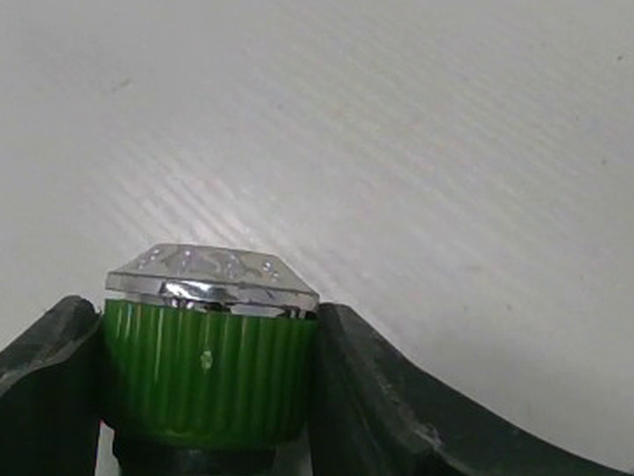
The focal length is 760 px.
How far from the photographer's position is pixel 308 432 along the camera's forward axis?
14.3 centimetres

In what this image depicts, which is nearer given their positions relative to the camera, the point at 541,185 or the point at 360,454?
the point at 360,454

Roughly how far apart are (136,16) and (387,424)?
123 millimetres

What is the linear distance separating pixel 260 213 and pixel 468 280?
0.144ft

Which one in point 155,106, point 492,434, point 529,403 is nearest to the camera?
point 492,434

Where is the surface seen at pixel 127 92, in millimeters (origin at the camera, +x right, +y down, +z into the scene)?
(-44, -33, 169)

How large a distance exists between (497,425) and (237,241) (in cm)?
8.0

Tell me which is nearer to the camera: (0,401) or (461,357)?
(0,401)

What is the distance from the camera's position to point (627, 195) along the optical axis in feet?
0.509

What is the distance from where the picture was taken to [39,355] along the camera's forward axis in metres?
0.107

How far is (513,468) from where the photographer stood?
74 millimetres

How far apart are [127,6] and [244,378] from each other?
10.2 cm

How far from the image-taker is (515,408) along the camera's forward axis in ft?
0.483

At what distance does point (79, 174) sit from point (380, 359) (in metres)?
0.087

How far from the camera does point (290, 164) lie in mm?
162

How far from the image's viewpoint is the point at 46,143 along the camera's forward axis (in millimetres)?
168

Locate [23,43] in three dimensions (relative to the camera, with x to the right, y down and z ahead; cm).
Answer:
(-7.1, -4.7, 17.5)

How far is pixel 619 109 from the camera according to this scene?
15.9 centimetres

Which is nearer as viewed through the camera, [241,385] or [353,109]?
[241,385]

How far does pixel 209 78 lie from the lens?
0.552 ft

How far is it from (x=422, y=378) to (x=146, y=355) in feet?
0.137

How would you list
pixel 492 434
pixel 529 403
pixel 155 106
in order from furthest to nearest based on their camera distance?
pixel 155 106
pixel 529 403
pixel 492 434

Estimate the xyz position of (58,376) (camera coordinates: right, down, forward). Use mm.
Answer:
(-36, 19, 102)
